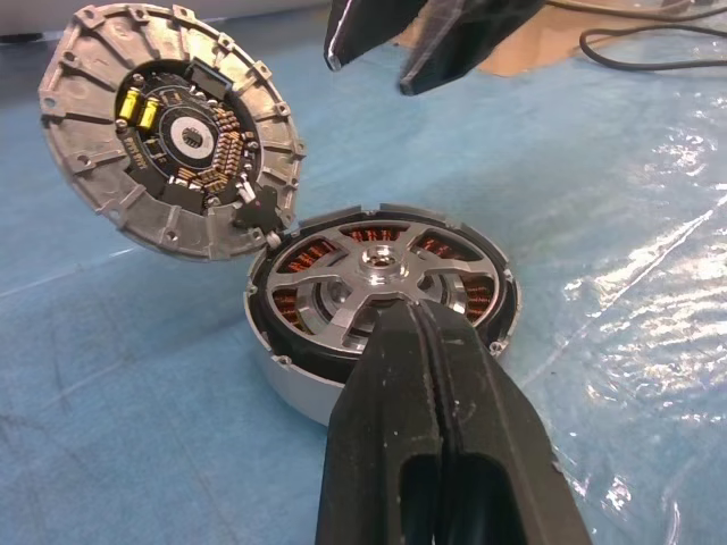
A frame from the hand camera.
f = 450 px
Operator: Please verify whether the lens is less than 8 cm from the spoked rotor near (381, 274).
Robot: Nope
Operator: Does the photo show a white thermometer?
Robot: Nope
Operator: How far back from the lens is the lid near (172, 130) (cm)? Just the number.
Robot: 15.5
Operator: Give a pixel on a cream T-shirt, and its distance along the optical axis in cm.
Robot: No cream T-shirt in view
